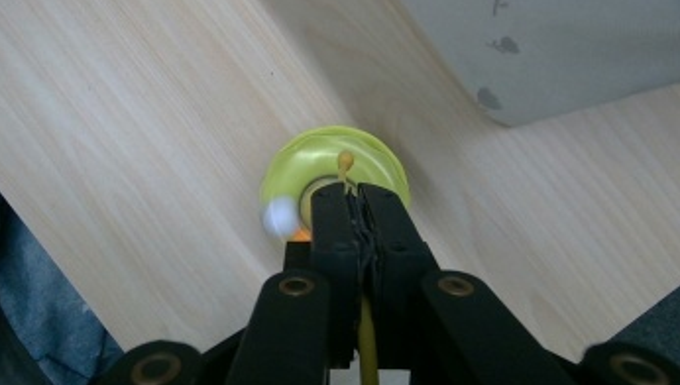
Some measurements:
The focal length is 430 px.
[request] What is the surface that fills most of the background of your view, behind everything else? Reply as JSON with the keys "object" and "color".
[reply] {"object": "wood-grain tabletop", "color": "light beige"}
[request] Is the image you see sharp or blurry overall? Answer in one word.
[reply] Blurry
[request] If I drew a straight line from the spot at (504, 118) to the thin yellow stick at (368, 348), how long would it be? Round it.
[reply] 24 cm
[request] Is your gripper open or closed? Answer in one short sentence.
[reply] My gripper is closed.
